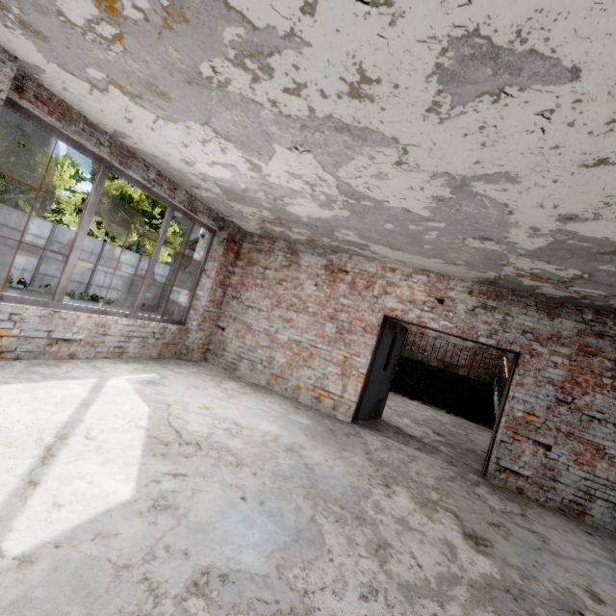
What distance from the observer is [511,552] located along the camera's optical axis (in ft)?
10.2

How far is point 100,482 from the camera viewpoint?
2.27m

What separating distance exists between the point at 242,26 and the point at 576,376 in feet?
20.6

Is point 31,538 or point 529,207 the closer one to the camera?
point 31,538

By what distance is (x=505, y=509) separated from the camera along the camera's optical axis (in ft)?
13.6

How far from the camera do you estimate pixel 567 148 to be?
2.04m

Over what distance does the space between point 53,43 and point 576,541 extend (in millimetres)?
7704

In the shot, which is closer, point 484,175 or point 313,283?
point 484,175

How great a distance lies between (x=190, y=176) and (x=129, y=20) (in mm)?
2767

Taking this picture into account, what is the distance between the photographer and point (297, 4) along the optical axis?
1663 mm

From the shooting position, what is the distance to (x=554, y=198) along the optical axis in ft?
8.47

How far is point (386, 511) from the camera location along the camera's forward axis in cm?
313

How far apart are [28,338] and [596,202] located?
623 cm

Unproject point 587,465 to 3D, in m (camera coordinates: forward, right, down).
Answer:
(4.73, 4.29, 2.42)

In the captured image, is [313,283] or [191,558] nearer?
[191,558]

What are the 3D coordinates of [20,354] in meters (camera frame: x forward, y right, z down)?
(3.94, -3.68, 0.60)

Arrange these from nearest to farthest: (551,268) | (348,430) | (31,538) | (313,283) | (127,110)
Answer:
(31,538)
(127,110)
(551,268)
(348,430)
(313,283)

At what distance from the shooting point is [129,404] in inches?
145

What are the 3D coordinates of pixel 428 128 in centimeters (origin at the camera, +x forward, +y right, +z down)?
(225, 88, -131)

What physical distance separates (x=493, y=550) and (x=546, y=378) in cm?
313

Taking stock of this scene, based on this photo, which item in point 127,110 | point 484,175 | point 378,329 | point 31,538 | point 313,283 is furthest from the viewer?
point 313,283

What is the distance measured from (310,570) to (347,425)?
3.69 m

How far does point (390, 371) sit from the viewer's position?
6895mm
